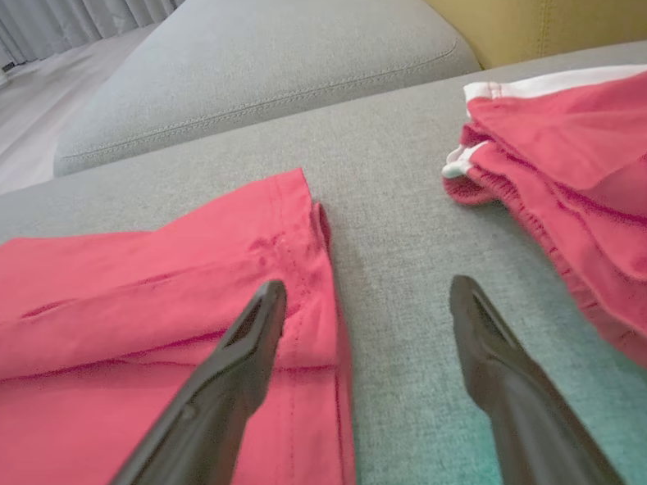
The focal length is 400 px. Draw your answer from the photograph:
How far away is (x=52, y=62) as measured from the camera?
3.022 m

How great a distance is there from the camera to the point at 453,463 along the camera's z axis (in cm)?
10.1

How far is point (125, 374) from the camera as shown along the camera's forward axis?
14.2 cm

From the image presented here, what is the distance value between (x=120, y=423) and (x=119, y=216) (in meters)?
0.143

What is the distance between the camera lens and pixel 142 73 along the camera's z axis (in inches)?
22.75

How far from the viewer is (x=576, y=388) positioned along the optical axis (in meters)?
0.106

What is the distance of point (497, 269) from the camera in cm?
14.2

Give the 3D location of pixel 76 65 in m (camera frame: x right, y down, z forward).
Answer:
(-1.559, -1.125, 2.724)

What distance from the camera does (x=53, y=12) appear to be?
3168 mm

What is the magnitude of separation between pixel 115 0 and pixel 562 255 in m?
3.872

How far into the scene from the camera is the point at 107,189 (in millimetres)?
281

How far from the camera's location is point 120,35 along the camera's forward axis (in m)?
3.220

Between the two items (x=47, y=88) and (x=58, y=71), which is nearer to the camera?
(x=47, y=88)

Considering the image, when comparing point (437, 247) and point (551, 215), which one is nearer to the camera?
point (551, 215)

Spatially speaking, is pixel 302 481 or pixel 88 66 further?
pixel 88 66

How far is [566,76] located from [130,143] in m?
0.455

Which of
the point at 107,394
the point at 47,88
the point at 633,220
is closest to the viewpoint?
the point at 633,220

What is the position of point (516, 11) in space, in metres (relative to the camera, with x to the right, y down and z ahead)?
(0.202, -0.243, 0.413)

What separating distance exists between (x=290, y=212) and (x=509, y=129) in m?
0.088

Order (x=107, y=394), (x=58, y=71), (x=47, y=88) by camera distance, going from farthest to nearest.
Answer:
(x=58, y=71)
(x=47, y=88)
(x=107, y=394)

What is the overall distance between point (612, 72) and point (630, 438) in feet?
0.504

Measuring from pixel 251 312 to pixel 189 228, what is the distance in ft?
0.311

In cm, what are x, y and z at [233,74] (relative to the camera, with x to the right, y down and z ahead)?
(-10.6, -19.9, 49.9)
